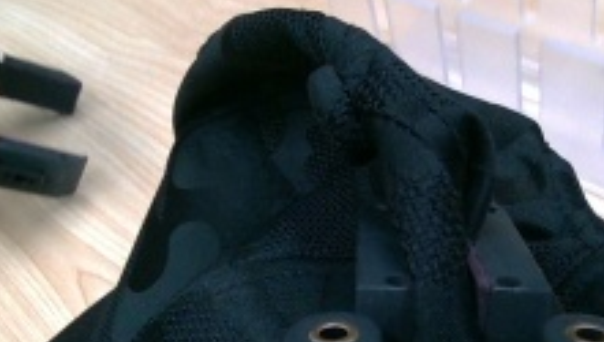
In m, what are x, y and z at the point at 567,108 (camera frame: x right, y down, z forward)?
(0.104, -0.025, 0.224)

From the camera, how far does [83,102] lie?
37.7cm

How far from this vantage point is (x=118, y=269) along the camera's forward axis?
0.898 ft

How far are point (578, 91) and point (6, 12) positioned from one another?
0.427 meters

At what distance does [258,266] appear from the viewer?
10.0 cm

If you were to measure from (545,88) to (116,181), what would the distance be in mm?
214

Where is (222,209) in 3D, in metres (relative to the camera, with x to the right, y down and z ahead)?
(-0.016, 0.008, 0.127)

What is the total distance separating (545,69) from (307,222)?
0.504 ft

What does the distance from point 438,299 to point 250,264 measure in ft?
0.119

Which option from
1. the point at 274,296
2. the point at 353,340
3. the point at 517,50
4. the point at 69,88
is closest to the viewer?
the point at 353,340

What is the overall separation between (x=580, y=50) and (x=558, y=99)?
2.3 centimetres

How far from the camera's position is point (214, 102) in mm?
141

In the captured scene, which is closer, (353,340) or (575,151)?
(353,340)

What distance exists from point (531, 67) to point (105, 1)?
13.41 inches

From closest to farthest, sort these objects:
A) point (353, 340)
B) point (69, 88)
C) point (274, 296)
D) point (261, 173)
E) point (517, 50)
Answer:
point (353, 340), point (274, 296), point (261, 173), point (517, 50), point (69, 88)

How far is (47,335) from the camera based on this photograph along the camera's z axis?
25.7 centimetres

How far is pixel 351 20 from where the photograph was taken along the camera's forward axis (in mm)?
294

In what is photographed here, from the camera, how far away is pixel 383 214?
3.74 inches

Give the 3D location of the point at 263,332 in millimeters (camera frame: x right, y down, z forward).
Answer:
(-6, 24, 88)

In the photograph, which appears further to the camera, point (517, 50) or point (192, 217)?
point (517, 50)

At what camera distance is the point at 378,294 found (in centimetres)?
7.8

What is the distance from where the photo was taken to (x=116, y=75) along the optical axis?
15.39 inches

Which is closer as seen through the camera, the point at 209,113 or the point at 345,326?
the point at 345,326
